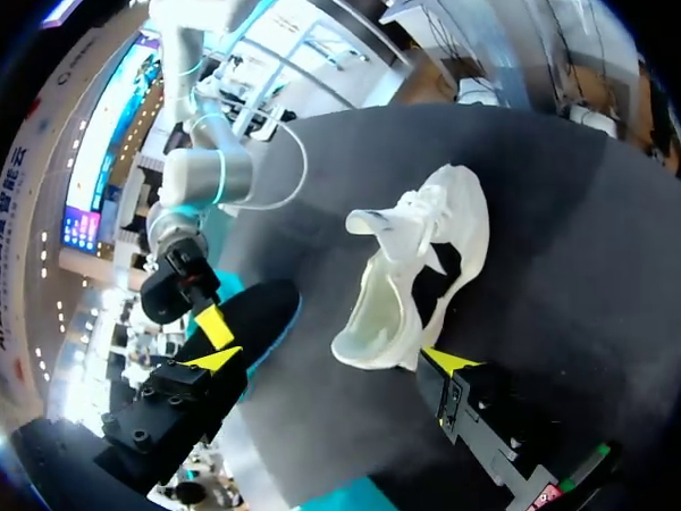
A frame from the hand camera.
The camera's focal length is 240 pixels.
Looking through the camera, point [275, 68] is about 64 inches away.
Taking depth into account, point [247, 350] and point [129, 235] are 260 inches apart.
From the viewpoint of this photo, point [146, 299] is 9 inches away.
